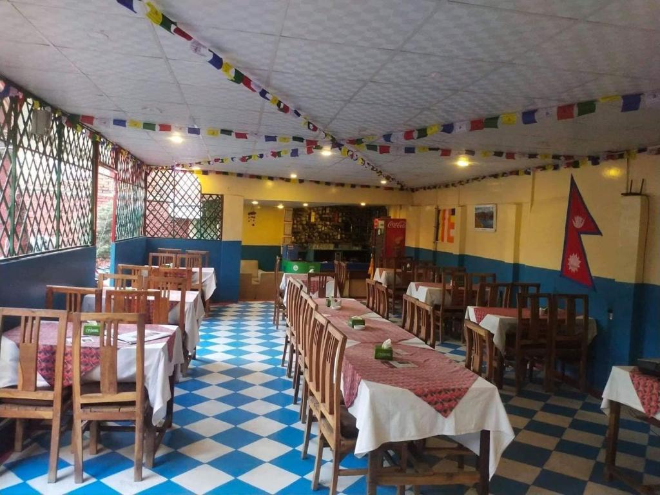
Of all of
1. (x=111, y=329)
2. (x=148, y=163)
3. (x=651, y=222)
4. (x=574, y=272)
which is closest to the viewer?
(x=111, y=329)

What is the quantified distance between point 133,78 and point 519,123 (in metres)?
2.70

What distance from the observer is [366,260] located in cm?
1146

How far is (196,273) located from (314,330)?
3.84m

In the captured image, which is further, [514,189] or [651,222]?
[514,189]

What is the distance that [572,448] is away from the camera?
3.28m

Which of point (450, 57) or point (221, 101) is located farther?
point (221, 101)

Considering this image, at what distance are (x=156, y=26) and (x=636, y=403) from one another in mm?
3191

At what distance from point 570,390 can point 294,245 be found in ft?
24.5

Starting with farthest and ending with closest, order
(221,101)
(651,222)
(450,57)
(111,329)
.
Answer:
(651,222) → (221,101) → (111,329) → (450,57)

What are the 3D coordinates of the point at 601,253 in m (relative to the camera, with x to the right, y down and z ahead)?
(2.68, 0.06, 4.73)

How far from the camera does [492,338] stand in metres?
2.74

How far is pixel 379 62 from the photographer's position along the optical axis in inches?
99.9

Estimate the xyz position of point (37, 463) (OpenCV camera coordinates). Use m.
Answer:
(-1.66, 1.22, 2.71)

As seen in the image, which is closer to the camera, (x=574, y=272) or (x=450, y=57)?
(x=450, y=57)

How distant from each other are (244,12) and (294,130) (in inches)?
96.1

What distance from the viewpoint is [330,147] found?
5.04 m

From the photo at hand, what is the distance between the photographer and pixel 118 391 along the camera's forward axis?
8.55ft

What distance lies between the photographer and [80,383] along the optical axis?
254cm

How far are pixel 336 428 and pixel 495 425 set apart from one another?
2.52 ft

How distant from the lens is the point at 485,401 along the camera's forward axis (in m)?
2.31

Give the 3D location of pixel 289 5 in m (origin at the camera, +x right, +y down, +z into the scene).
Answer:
(-0.16, -0.97, 1.93)

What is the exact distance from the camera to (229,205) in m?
8.36
